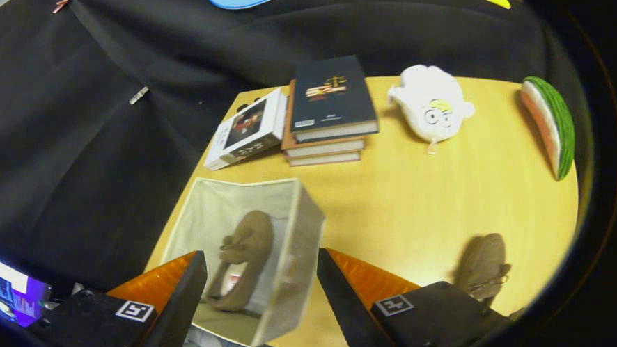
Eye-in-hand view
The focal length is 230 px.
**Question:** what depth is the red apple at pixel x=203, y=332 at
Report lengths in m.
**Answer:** No red apple visible.

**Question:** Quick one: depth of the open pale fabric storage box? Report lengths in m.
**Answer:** 0.317 meters.

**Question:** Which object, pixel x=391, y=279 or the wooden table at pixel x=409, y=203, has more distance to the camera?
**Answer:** The wooden table at pixel x=409, y=203.

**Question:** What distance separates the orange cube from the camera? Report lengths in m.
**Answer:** Orange cube not visible.

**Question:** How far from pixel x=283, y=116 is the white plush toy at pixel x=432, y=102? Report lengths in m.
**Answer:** 0.329 meters.

